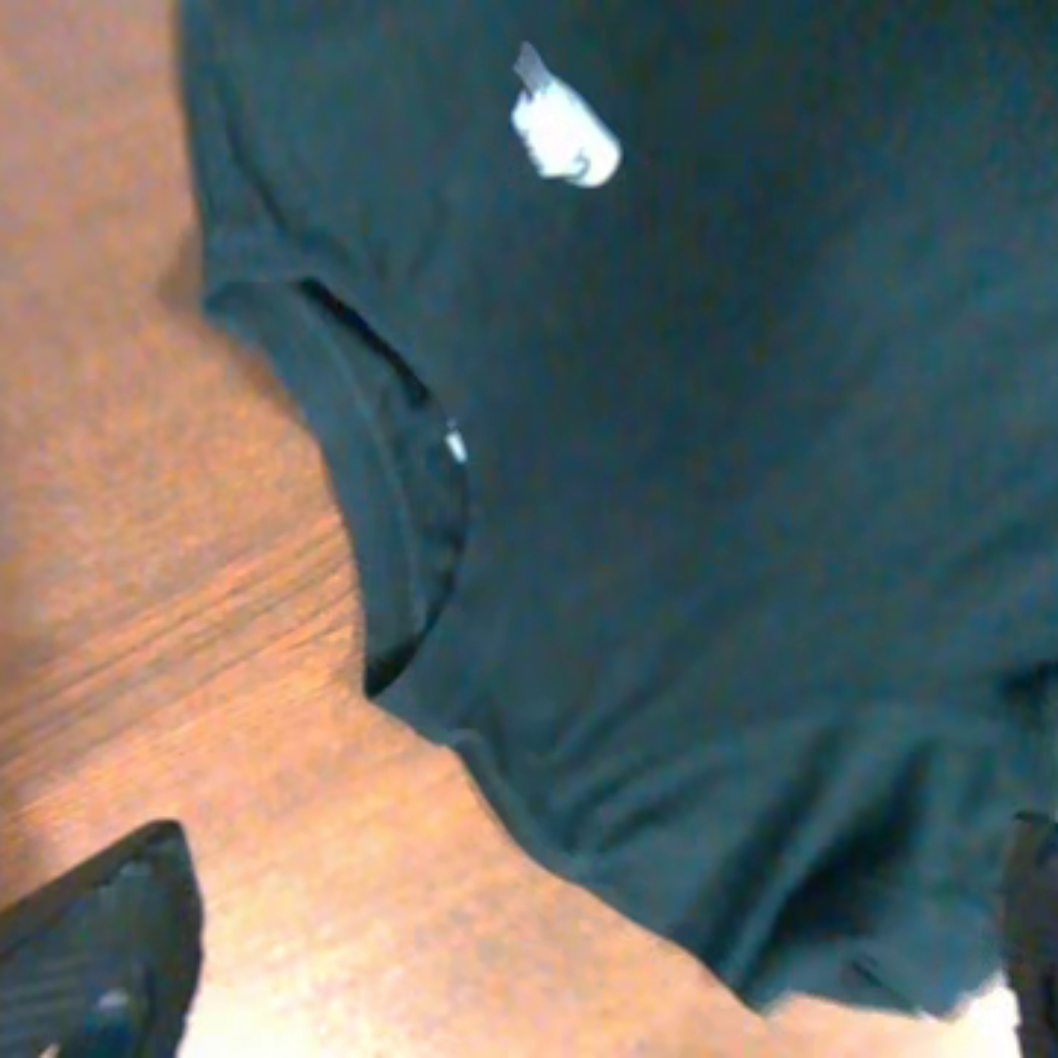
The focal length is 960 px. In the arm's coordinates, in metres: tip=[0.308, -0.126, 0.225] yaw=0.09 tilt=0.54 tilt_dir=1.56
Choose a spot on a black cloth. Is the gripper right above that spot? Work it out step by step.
Black cloth: at (1024, 310)
Going straight down, the gripper lands at: (556, 686)
Offset right in the picture ~ 0.166 m
Offset up in the picture ~ 0.137 m
Picture right, in the arm's axes = (cos(yaw), sin(yaw)) = (cos(0.09), sin(0.09)) = (0.996, 0.090)
Picture up, in the arm's axes = (-sin(yaw), cos(yaw)) = (-0.090, 0.996)
Move = offset right * picture right + offset up * picture up = 0.166 * (0.996, 0.090) + 0.137 * (-0.090, 0.996) = (0.153, 0.151) m
Goal = tip + move = (0.308, -0.126) + (0.153, 0.151) = (0.461, 0.025) m
Distance to move = sqrt(0.153**2 + 0.151**2) = 0.215 m
Lined up (within 0.02 m)? 0.215 >= 0.02, so no
